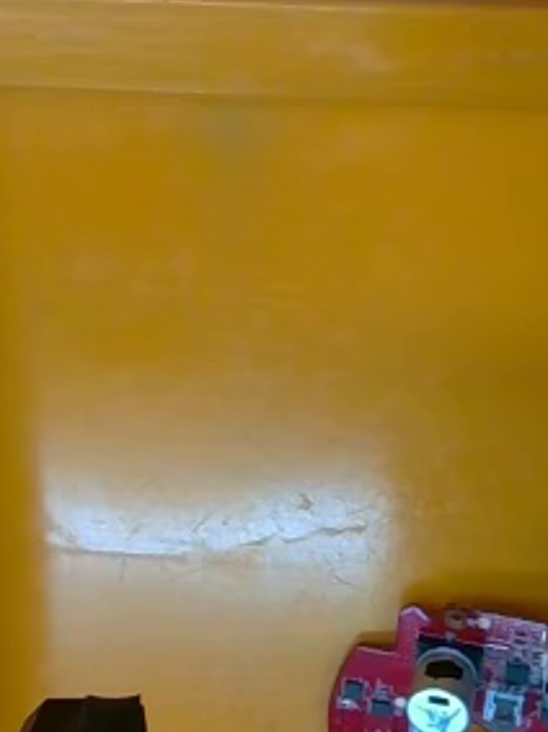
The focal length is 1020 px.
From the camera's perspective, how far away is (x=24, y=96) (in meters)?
0.22

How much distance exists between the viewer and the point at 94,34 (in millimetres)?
147

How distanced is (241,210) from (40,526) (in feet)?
0.34

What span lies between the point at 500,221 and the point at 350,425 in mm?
62

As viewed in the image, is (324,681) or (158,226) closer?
(158,226)

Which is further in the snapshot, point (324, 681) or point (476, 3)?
point (324, 681)

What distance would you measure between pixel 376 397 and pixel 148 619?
9.3cm

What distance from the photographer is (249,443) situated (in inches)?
9.94

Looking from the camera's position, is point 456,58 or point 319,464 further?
point 319,464

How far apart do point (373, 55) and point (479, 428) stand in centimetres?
12.1

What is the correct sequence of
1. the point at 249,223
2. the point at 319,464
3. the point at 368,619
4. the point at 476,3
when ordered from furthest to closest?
the point at 368,619 → the point at 319,464 → the point at 249,223 → the point at 476,3

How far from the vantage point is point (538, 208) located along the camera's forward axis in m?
0.21

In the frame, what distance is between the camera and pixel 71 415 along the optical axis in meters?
0.26

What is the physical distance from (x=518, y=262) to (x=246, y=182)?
62mm

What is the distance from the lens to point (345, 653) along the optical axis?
0.28m

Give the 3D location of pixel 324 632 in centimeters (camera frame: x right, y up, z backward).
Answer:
(1.4, -6.9, -27.8)

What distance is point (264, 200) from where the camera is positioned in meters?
0.22

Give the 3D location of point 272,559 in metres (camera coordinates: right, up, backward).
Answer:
(0.000, -0.049, -0.269)

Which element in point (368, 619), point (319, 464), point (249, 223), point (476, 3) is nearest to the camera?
point (476, 3)

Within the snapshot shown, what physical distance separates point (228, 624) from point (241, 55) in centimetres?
17.7

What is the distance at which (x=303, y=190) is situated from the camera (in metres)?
0.22

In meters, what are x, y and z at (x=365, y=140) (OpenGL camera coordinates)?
(0.019, 0.048, -0.212)

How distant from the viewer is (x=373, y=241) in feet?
0.73
